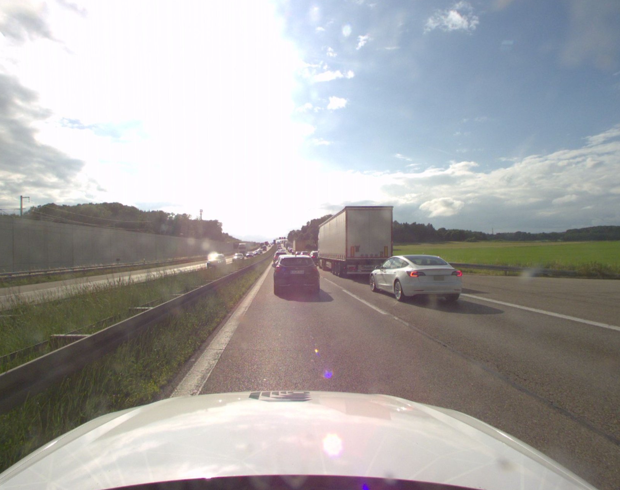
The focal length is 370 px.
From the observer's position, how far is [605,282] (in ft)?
60.8

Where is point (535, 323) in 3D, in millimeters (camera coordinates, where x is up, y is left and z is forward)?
(-1603, -4578, 8087)

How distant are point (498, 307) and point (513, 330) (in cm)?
345

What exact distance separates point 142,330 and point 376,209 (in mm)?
16982

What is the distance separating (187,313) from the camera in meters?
6.58

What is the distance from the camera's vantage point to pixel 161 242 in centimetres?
7542

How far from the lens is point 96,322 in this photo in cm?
426

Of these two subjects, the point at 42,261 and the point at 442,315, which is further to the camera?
the point at 42,261

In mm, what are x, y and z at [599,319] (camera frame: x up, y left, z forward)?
(-1588, -6152, 8605)

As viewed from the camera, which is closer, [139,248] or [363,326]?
[363,326]

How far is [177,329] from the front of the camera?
5643mm

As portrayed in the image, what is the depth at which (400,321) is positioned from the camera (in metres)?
8.27

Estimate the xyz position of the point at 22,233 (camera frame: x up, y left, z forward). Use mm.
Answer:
(1088, 27833, 33243)

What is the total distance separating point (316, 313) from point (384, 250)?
39.5 feet

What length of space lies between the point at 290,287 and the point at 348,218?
791 centimetres

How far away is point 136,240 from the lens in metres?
61.5

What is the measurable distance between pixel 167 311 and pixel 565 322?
8202mm

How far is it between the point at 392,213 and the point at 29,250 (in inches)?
1376

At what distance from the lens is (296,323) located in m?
7.95

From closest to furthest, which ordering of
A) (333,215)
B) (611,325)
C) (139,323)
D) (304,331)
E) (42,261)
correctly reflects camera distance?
(139,323) < (304,331) < (611,325) < (333,215) < (42,261)

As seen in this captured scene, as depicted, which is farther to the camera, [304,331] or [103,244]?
[103,244]

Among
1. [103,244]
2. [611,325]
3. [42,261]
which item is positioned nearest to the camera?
[611,325]

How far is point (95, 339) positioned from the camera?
3.65 meters
